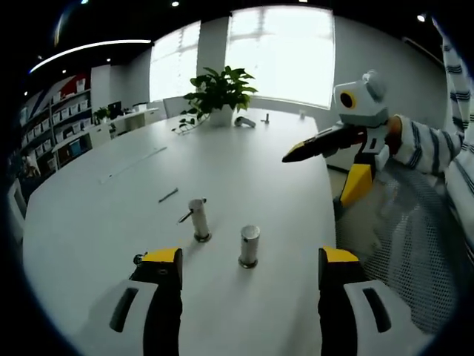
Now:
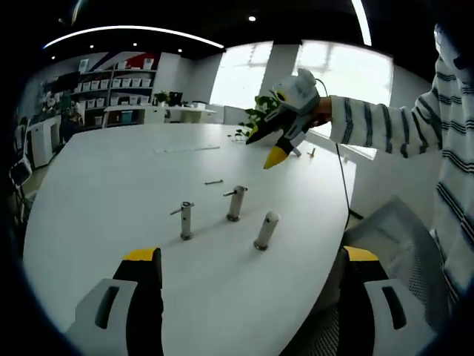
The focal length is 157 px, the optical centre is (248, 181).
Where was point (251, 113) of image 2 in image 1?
[190, 98]
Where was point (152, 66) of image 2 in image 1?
[85, 86]
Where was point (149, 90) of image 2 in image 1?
[88, 111]
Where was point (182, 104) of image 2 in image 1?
[123, 113]
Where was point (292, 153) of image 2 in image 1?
[245, 125]
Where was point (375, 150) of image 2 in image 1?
[330, 99]
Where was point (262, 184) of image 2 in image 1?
[223, 175]
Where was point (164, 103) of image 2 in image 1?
[105, 119]
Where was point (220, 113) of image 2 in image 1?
[162, 108]
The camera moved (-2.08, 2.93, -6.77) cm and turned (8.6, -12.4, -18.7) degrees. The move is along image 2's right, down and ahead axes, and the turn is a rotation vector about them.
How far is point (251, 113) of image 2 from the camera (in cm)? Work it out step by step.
In image 1: (190, 98)
Lens distortion: too large to triangulate
Estimated depth ≈ 87.5 cm
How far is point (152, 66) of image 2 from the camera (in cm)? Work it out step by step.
In image 1: (85, 86)
Lens distortion: too large to triangulate
Estimated depth ≈ 321.2 cm
